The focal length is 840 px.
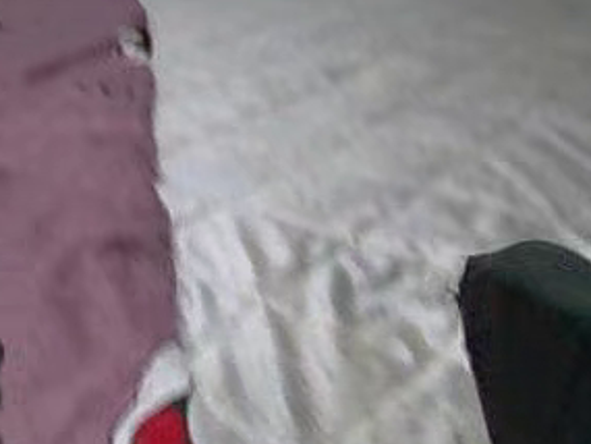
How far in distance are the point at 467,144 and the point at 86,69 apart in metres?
0.344

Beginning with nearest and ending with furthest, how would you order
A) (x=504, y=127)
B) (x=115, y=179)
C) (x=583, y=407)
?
(x=583, y=407), (x=115, y=179), (x=504, y=127)

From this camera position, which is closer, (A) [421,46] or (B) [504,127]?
(B) [504,127]

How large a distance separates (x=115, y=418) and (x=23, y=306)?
0.102 metres

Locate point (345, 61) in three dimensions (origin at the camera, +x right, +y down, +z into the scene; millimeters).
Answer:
(50, -170, 918)

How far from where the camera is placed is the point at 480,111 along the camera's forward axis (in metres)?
0.795

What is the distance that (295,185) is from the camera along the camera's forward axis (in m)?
0.632

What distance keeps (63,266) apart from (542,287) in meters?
0.379

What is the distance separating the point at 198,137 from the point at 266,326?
285 mm

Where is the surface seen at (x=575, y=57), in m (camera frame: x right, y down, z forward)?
(0.291, -0.174, 0.955)

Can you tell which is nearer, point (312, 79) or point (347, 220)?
point (347, 220)

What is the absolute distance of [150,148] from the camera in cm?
64.1

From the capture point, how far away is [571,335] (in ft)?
0.265

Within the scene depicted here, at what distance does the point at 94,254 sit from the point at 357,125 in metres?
0.363

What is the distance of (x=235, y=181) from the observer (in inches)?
25.02

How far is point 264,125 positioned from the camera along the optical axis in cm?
74.5

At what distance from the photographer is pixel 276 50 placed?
0.956 metres

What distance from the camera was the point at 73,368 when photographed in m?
0.359

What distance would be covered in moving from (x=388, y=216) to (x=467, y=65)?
38.2 centimetres

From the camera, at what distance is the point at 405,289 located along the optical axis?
1.666ft

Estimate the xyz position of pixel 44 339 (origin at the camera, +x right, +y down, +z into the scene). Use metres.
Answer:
(-0.116, 0.055, 0.381)

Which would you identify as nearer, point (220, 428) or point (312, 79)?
point (220, 428)

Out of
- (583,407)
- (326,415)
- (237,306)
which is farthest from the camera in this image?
(237,306)
